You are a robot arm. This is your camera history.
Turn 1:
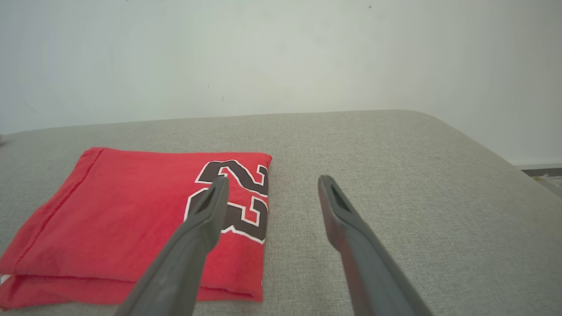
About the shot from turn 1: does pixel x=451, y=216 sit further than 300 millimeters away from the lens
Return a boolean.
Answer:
false
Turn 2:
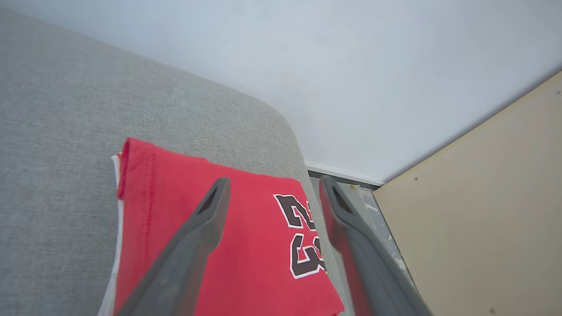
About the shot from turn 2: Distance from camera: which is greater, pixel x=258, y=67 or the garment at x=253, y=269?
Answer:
pixel x=258, y=67
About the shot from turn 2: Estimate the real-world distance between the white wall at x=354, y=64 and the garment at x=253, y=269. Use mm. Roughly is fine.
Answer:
511
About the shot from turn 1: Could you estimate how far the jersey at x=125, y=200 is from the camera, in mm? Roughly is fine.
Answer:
199
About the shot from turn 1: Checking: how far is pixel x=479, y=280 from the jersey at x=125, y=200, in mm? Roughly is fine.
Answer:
308
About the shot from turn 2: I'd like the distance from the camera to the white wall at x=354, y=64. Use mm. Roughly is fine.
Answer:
534
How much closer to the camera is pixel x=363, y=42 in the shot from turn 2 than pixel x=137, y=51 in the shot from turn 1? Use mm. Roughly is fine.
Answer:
80
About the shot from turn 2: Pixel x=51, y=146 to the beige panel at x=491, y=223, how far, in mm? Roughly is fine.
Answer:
1066
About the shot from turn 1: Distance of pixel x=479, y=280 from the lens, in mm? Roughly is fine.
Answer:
163
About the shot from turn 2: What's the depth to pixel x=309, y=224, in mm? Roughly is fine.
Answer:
239
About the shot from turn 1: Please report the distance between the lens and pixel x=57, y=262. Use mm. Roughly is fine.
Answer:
159
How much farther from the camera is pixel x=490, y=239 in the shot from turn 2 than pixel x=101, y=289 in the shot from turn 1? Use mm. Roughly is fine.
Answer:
549
